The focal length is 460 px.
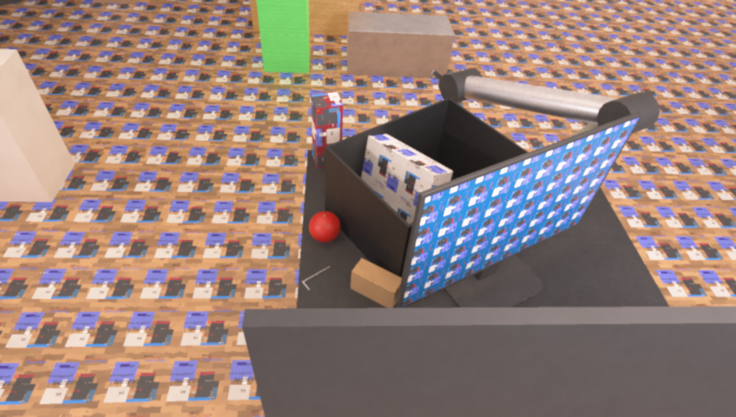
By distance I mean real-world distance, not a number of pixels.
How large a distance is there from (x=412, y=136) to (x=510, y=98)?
267mm

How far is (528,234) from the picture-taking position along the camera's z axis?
1.018 m

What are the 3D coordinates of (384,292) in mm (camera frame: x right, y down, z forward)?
(35, 182, 994)

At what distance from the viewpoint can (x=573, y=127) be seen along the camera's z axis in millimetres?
2672

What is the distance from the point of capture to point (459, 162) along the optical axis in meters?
1.304

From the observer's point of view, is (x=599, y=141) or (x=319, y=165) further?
(x=319, y=165)

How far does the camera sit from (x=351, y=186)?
1034 mm

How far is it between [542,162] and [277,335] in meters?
0.591

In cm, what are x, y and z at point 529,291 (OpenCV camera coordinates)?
(37.6, 19.4, 107.1)

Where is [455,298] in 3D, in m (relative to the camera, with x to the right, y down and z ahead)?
(0.199, 0.204, 1.044)

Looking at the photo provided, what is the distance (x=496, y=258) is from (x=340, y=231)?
391 millimetres

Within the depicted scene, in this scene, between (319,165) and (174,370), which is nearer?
(319,165)

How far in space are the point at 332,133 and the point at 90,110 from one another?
1.881m

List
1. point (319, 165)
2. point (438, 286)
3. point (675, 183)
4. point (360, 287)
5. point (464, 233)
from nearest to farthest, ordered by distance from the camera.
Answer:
point (464, 233), point (438, 286), point (360, 287), point (319, 165), point (675, 183)

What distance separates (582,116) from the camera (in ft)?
3.446

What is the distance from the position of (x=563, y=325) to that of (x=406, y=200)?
61.6 cm

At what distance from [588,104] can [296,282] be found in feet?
3.965

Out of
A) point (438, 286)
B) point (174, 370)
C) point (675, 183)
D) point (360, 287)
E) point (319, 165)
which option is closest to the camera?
point (438, 286)

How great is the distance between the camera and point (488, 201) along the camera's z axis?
0.823 m

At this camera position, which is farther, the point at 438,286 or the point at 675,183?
the point at 675,183

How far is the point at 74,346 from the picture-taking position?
1557 millimetres

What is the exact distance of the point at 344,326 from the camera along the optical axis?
1.466 ft

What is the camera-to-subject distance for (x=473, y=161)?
125.6 centimetres
